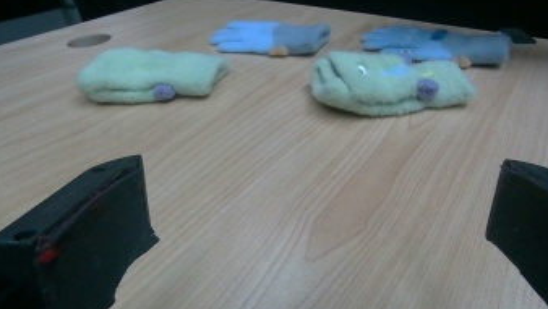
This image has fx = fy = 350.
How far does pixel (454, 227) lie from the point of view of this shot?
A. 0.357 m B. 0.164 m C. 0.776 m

B. 0.164 m

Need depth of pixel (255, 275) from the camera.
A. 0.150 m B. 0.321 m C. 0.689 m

A. 0.150 m

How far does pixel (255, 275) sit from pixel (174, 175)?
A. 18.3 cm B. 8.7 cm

B. 8.7 cm

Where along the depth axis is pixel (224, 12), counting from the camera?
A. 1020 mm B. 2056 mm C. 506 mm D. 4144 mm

C. 506 mm

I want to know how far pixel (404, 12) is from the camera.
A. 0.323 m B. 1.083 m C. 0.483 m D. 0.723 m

C. 0.483 m

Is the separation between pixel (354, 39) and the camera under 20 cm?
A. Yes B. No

B. No

